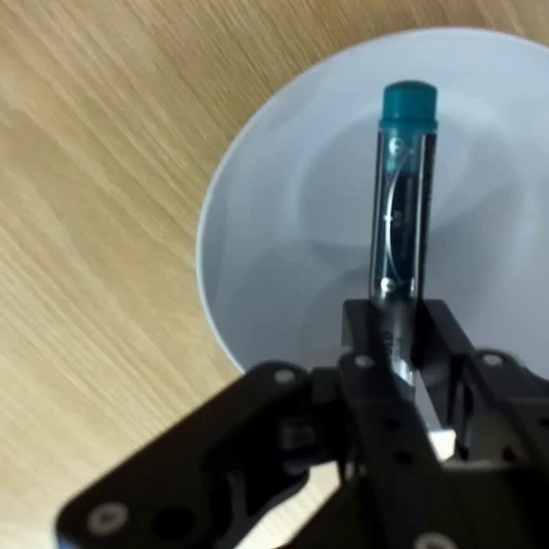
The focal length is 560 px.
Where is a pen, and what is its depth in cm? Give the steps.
Position in the image: (401, 207)
Edge pixels: (373, 230), (425, 235)
Size in the image = √((425 - 373)² + (235 - 230)²) = 52 px
Real size ≈ 1.4 cm
Distance = focal length × real size / size in the image = 560 × 1.4 / 52 = 15.1 cm
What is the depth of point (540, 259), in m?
0.26
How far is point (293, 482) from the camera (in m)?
0.12
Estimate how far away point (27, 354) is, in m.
0.31
